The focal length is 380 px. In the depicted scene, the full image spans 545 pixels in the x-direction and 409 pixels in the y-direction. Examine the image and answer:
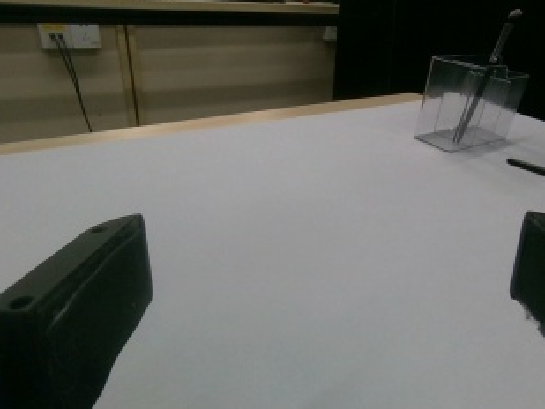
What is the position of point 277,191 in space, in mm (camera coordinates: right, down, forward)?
(5, -12, 346)

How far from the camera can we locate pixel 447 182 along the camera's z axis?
0.38 meters

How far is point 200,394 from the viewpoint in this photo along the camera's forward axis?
176 mm

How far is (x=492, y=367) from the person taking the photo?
193mm

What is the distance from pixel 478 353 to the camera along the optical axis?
0.656ft

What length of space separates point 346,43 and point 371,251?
133.4 cm

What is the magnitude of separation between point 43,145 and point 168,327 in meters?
0.35

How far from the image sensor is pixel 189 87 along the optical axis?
1.60 meters

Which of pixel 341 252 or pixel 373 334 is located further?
pixel 341 252

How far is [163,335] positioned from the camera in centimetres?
20.4

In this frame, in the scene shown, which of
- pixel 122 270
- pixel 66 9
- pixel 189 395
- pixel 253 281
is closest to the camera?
pixel 122 270

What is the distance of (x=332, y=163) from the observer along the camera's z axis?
40.5 cm

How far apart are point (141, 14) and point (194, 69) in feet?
1.82

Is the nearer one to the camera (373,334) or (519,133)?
(373,334)

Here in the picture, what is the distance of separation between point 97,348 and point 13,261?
221 millimetres

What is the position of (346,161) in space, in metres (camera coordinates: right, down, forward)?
(0.081, -0.047, 0.413)

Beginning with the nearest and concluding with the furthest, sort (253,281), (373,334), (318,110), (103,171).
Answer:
(373,334), (253,281), (103,171), (318,110)

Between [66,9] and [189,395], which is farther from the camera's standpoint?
[66,9]

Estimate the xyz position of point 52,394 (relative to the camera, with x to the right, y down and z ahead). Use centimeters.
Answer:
(-3.4, 2.9, 6.1)

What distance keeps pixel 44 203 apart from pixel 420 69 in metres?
1.42

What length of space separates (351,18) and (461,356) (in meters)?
1.42

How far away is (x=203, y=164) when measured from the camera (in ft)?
1.27

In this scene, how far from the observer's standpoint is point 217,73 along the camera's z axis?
5.366 ft
